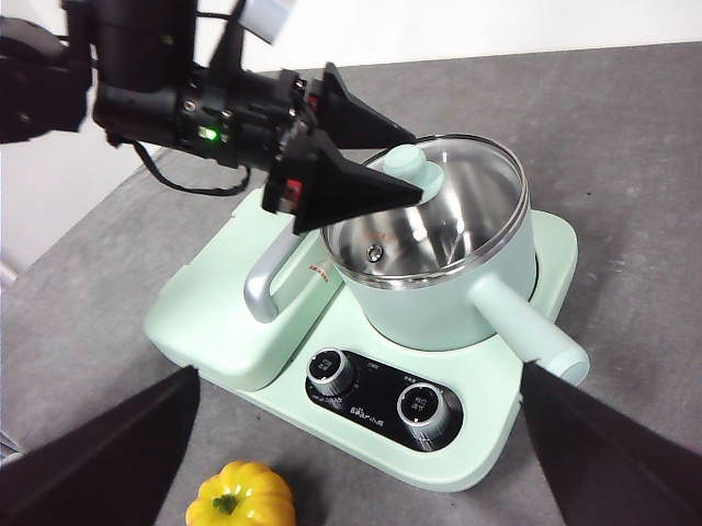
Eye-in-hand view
What's the z-distance of the pumpkin located at (241, 495) from the camera? Answer: 14.5 in
What's the z-distance of the spot at pixel (115, 16) from the camera? Answer: 10.3 in
What's the z-distance of the spot at pixel (126, 357) from the camera? Answer: 23.3 in
What's the z-distance of the spot at pixel (472, 378) from the camera? Answer: 14.2 in
What's the z-distance of the spot at pixel (488, 349) from the camera? Answer: 14.6 in
What's the z-distance of the spot at pixel (188, 136) from the camera? Answer: 12.0 in
need distance the spot at pixel (472, 378) to the pumpkin located at (241, 495) Answer: 7.5 in
